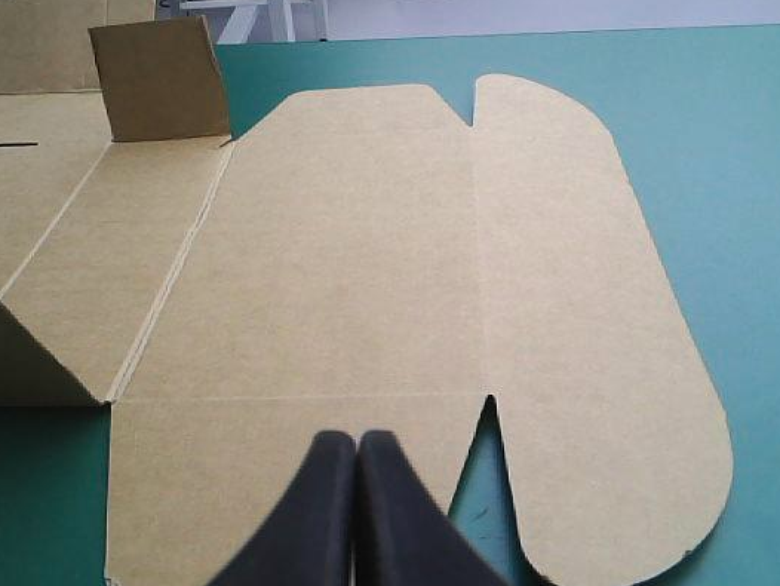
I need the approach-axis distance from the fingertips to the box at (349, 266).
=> 308 millimeters forward.
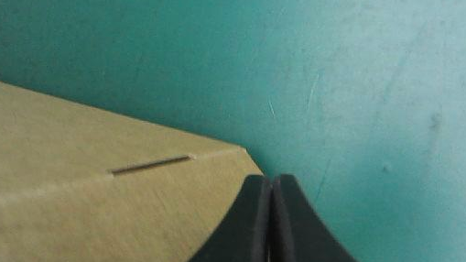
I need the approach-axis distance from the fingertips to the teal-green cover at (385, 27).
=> 163 millimeters forward.
